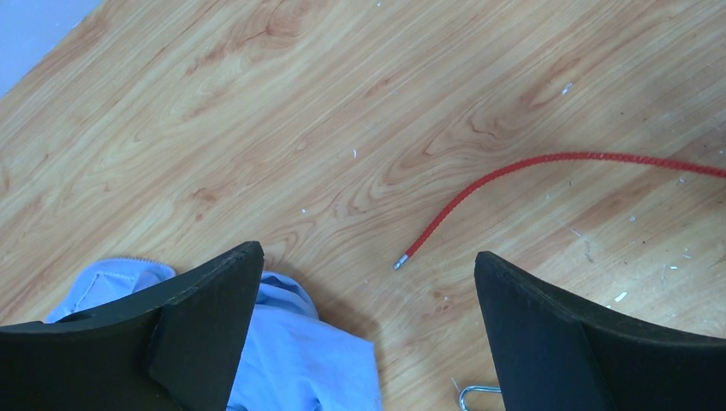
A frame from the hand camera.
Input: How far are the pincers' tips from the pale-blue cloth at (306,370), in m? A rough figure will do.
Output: 0.13 m
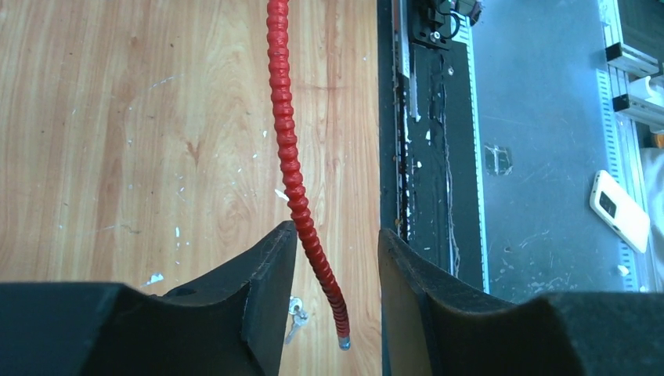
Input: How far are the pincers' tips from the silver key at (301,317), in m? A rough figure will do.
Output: 0.22 m
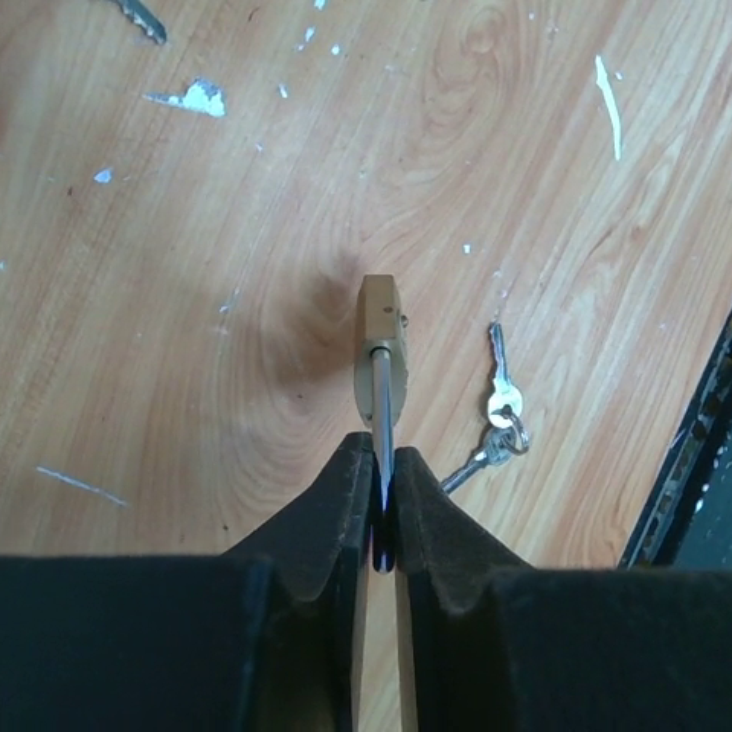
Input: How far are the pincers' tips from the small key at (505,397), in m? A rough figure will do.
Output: 0.08 m
